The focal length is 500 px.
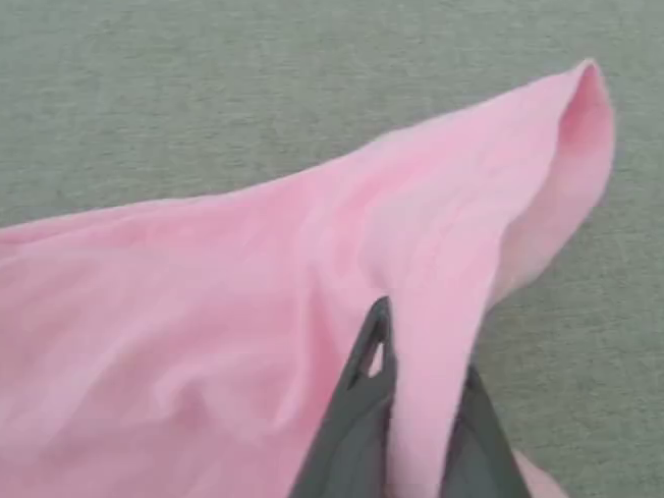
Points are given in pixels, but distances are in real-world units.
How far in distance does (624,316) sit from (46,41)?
251mm

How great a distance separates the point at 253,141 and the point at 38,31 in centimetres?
10.9

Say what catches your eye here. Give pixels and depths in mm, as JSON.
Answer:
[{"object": "garment", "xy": [117, 339], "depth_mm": 152}]

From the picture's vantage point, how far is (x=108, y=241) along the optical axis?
168mm

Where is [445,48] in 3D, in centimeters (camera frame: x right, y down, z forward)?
(4.8, -8.6, 21.0)

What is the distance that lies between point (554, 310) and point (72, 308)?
15.1cm

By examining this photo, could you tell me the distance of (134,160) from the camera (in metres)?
0.194

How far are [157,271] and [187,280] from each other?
10mm

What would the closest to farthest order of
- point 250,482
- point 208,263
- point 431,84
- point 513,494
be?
point 513,494, point 250,482, point 208,263, point 431,84

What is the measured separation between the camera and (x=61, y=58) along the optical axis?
217mm

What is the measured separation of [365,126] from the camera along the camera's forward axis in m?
0.195

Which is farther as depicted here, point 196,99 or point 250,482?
point 196,99

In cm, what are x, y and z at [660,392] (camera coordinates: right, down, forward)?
(11.0, 4.9, 15.5)

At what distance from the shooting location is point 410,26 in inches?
8.49

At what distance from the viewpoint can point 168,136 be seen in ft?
0.647

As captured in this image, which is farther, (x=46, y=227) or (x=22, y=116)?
(x=22, y=116)

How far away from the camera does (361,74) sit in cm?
20.6

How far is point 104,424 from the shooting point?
0.471 feet
